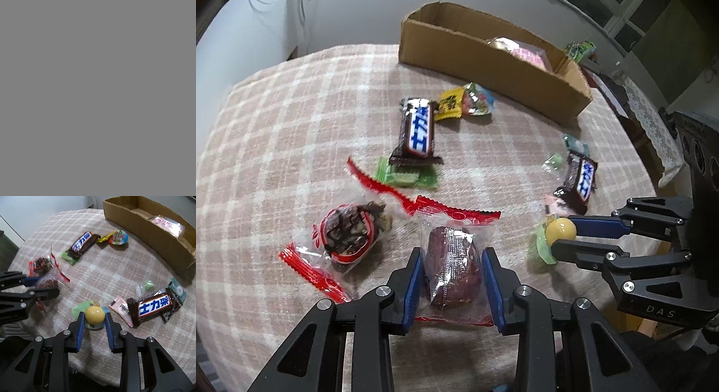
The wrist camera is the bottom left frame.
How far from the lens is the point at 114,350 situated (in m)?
0.067

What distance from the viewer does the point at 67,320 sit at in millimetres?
144

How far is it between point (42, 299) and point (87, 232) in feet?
0.536

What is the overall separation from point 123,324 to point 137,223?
0.191 m

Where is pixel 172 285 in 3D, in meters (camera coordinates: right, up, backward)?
(0.137, 0.014, -0.130)

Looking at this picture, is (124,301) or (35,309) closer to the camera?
(124,301)

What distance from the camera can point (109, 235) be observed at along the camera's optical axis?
164mm

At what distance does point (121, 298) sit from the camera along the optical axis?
141mm

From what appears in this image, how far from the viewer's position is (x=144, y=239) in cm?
15.7

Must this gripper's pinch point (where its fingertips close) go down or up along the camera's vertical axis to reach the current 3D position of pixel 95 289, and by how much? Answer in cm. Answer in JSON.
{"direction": "up", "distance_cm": 4.0}

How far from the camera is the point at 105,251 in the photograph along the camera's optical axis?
17.4cm

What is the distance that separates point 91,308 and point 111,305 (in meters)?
0.036

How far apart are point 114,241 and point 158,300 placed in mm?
134

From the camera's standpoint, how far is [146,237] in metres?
0.147

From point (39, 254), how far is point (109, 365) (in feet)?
0.999

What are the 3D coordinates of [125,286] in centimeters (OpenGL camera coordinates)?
(4.5, 1.1, -14.6)

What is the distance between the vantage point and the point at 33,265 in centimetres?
15.8

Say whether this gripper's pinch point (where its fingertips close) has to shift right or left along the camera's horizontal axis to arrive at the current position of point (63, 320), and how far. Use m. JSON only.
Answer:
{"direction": "left", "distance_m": 0.052}

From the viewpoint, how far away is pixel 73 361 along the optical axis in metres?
0.122

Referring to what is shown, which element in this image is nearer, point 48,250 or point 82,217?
point 48,250

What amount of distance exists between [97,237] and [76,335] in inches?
7.46

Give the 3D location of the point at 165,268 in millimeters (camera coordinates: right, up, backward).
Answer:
(136, 49, -144)

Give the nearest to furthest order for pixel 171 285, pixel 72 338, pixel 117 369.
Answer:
1. pixel 72 338
2. pixel 117 369
3. pixel 171 285

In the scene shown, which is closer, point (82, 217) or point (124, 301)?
point (124, 301)

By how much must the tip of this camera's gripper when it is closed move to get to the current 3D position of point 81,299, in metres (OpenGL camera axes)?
(-0.023, 0.023, -0.021)

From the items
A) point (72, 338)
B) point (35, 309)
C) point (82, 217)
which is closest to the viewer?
point (72, 338)

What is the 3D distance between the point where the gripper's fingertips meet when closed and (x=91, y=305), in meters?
0.017
